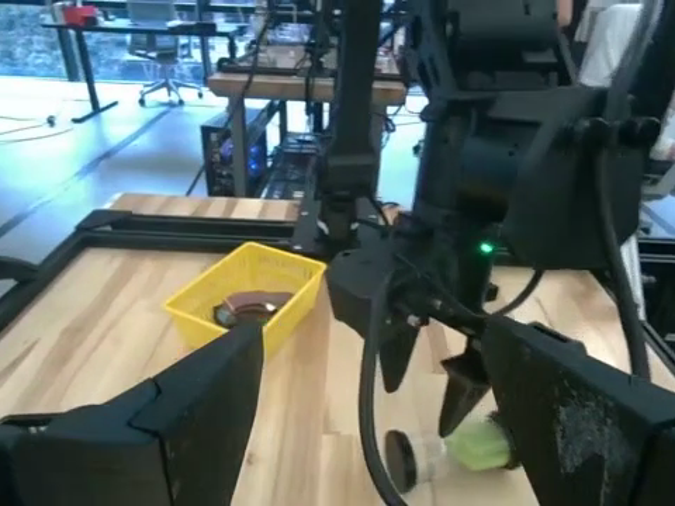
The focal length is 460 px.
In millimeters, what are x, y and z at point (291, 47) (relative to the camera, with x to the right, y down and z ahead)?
(-216, -973, 2155)

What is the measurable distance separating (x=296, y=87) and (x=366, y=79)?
134.6cm

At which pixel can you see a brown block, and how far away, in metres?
(242,305), 0.482 metres

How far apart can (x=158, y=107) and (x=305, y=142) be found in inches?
87.02

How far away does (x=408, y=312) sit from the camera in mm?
242

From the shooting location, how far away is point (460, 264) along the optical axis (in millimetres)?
264

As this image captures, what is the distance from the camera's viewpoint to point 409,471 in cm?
33.7

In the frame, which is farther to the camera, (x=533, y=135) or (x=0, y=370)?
(x=0, y=370)

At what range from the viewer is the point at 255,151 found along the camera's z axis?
244.6 cm

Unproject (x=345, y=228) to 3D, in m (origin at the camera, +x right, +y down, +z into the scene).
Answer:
(0.011, -0.034, 0.629)

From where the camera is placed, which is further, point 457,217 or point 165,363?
point 165,363

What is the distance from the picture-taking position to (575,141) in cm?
18.0

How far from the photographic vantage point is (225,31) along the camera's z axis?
3741 millimetres

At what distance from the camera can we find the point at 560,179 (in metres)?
0.182

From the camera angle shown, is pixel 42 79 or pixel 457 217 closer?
pixel 457 217

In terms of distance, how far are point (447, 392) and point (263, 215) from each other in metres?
0.527

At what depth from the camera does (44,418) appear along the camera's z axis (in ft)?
1.100

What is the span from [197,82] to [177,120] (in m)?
0.579
